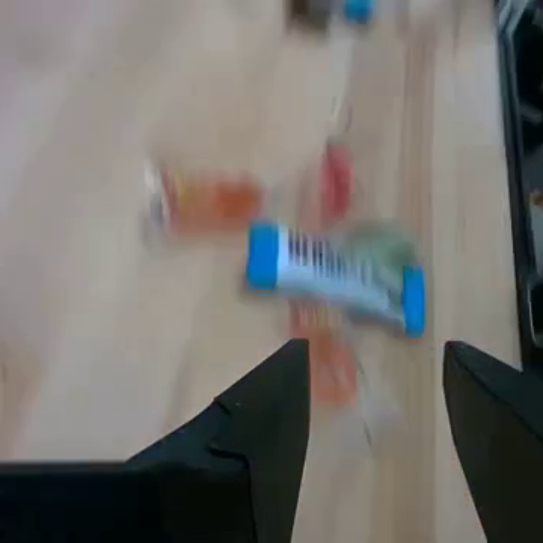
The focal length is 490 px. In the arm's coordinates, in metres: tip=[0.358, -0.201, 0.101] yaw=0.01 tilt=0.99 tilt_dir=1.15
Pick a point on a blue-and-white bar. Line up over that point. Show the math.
Blue-and-white bar: at (334, 278)
Spot straight below the gripper: (221, 438)
Gap right in the picture ≈ 0.041 m
Gap up in the picture ≈ 0.074 m
Picture right, in the arm's axes = (cos(yaw), sin(yaw)) = (cos(0.01), sin(0.01)) = (1.000, 0.010)
Picture up, in the arm's axes = (-sin(yaw), cos(yaw)) = (-0.010, 1.000)
Move = gap right × picture right + gap up × picture up = 0.041 × (1.000, 0.010) + 0.074 × (-0.010, 1.000) = (0.040, 0.074) m
New position = tip + move = (0.358, -0.201) + (0.040, 0.074) = (0.398, -0.127) m
Length of the move = √(0.040² + 0.074²) = 0.084 m
Lined up before the move (within 0.02 m)? 0.084 ≥ 0.02, so no
